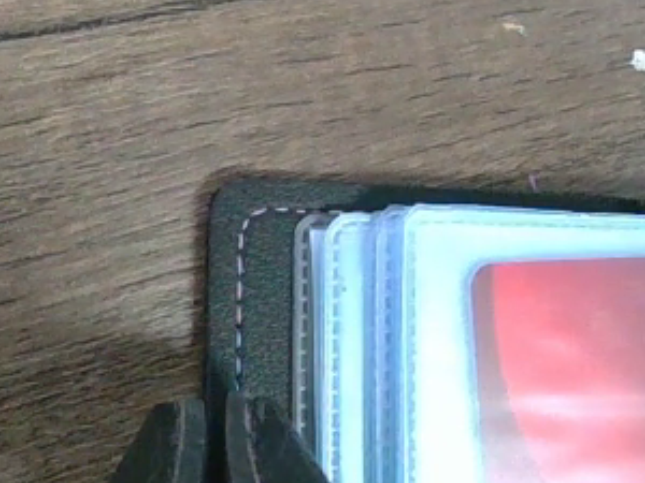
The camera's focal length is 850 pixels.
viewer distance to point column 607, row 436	112 millimeters.
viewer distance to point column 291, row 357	103 millimeters.
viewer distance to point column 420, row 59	116 millimeters.
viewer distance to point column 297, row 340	103 millimeters.
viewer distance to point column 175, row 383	101 millimeters.
